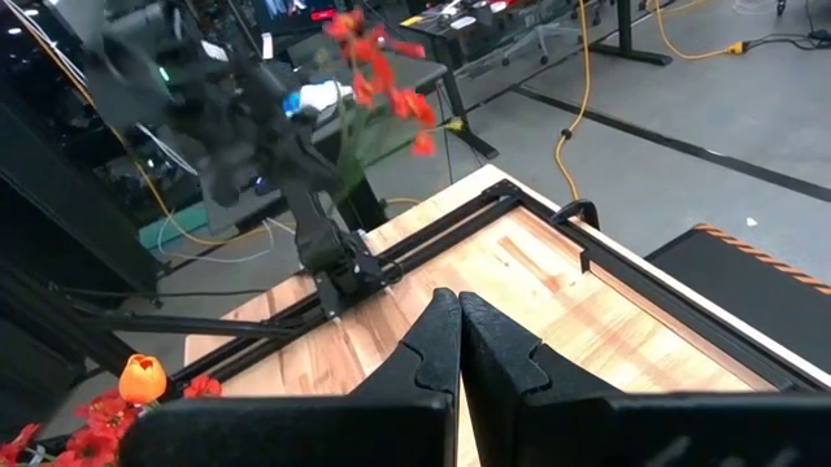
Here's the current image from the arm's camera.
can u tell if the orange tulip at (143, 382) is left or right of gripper Left.
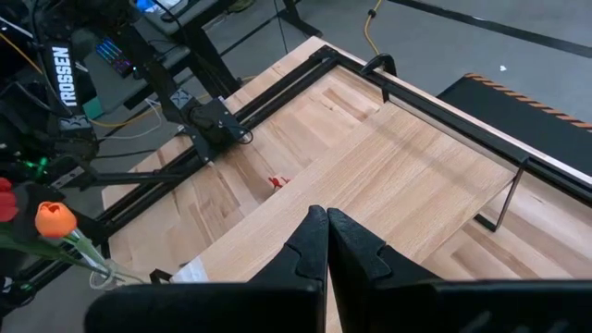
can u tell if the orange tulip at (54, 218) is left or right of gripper Left.
